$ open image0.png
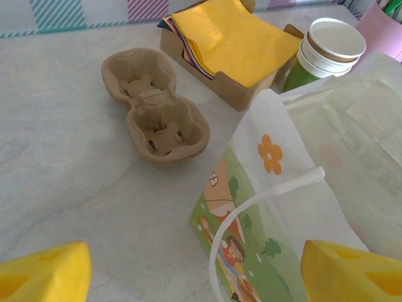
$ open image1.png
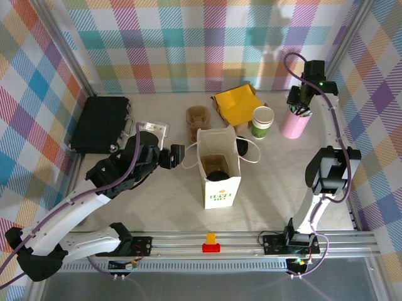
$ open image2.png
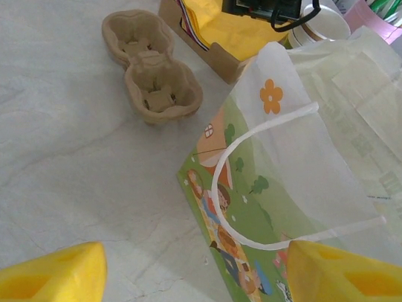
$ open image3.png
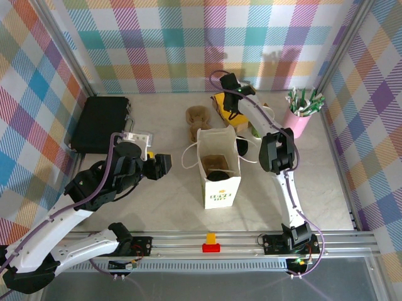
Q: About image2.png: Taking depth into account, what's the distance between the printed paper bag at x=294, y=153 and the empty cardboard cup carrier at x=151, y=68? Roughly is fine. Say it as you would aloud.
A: thirty centimetres
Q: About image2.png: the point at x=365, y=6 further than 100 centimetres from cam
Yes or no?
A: no
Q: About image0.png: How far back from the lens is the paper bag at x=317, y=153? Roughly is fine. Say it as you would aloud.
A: thirty-one centimetres
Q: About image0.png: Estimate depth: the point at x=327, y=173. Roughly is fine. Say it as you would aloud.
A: thirty-one centimetres
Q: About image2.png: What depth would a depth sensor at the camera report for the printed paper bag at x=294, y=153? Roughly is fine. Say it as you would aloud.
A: twenty centimetres
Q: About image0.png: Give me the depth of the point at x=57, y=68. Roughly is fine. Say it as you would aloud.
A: forty-nine centimetres
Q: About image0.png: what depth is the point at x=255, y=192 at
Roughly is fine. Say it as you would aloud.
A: twenty-one centimetres
